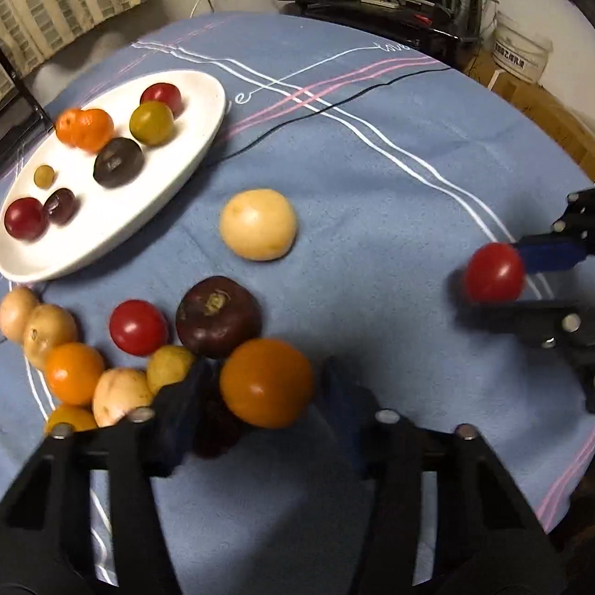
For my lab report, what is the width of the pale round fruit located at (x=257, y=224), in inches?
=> 1.6 inches.
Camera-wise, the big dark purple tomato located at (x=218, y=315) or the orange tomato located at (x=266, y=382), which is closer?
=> The orange tomato.
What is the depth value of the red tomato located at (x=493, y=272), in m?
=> 0.088 metres.
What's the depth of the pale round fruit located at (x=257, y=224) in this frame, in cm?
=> 13.1 centimetres.
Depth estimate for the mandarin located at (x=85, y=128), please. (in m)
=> 0.197 metres.
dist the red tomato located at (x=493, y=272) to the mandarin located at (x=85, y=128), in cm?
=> 32.4 centimetres.
